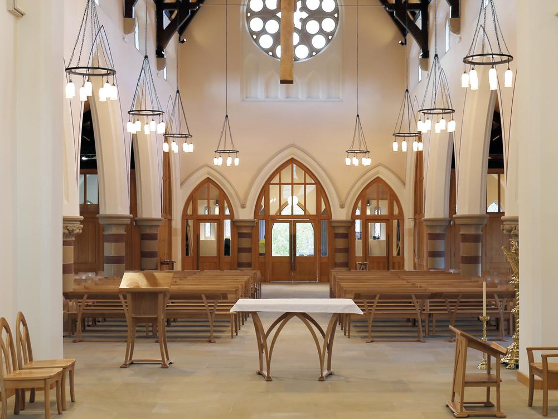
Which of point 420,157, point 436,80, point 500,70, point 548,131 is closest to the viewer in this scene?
point 548,131

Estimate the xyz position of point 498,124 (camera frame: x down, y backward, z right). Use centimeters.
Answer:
(-184, -1770, 475)

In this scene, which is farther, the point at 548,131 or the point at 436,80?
the point at 436,80

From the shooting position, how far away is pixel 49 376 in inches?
239

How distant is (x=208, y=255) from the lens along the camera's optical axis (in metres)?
20.9

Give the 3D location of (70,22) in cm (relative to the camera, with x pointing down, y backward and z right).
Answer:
(-272, -1185, -303)

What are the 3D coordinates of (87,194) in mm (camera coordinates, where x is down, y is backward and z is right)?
(-362, -19487, -4528)

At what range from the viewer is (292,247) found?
2105 cm

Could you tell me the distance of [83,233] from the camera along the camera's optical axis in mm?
19309

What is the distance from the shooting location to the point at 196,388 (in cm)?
747

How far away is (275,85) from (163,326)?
504 inches

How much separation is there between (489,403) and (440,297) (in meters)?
4.74

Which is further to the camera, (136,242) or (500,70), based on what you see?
(136,242)

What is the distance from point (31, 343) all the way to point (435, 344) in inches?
206

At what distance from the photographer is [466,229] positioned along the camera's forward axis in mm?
15772

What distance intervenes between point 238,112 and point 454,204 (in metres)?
5.77

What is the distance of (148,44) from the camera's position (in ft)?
57.6

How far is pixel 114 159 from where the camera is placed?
48.7 feet

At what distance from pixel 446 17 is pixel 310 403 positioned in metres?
11.3

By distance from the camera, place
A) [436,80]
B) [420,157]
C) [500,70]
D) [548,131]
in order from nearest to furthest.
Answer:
[548,131], [500,70], [436,80], [420,157]

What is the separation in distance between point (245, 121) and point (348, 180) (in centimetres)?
296

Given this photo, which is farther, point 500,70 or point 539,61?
point 500,70

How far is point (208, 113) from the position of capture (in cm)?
2048
